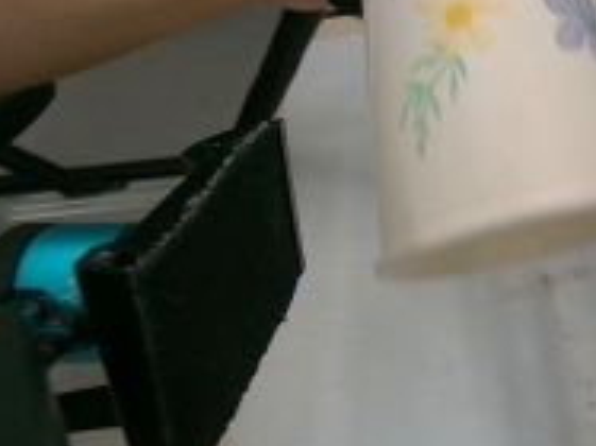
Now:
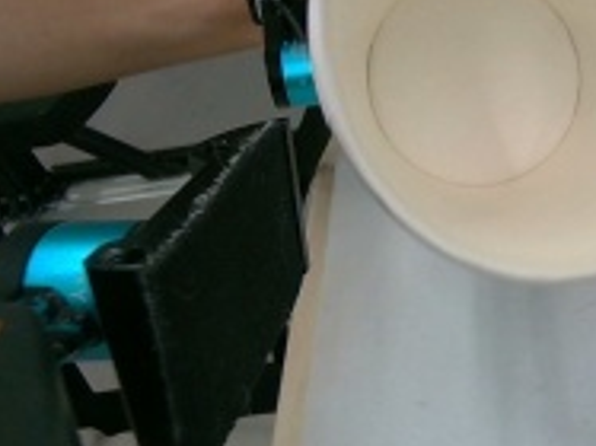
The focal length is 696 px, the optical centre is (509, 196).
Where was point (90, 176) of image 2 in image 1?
[3, 192]
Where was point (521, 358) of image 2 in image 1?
[429, 346]
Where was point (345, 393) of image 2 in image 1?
[272, 375]
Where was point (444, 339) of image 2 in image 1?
[363, 330]
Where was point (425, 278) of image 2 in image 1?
[348, 279]
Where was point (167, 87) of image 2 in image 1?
[91, 104]
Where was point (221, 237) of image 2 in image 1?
on the gripper
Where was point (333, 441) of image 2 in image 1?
[259, 415]
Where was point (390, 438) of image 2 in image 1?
[311, 412]
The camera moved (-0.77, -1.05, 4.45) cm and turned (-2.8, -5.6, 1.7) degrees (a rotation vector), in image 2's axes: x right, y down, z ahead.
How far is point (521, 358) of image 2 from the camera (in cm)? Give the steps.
In image 1: (429, 346)
Lens distortion: small
Without the rotation = (429, 346) rotated by (2.8, 5.6, -1.7) degrees = (502, 311)
Parallax in y = 311 - 358 = -47 px
Pixels from centre = 311 - 196 = 115 px
Depth = (focal length * move down - pixels from centre * move ahead) / parallax = (696 * (-1.05) - 115 * 4.45) / (-47) = (-730.8 - 511.75) / (-47) = -1242.55 / (-47) = 26.4 cm
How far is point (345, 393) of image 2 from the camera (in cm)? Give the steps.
In image 1: (272, 375)
Lens distortion: small
Without the rotation = (272, 375) rotated by (2.8, 5.6, -1.7) degrees = (353, 340)
Parallax in y = 340 - 393 = -53 px
Pixels from centre = 340 - 196 = 144 px
Depth = (focal length * move down - pixels from centre * move ahead) / parallax = (696 * (-1.05) - 144 * 4.45) / (-53) = (-730.8 - 640.8) / (-53) = -1371.6 / (-53) = 25.9 cm
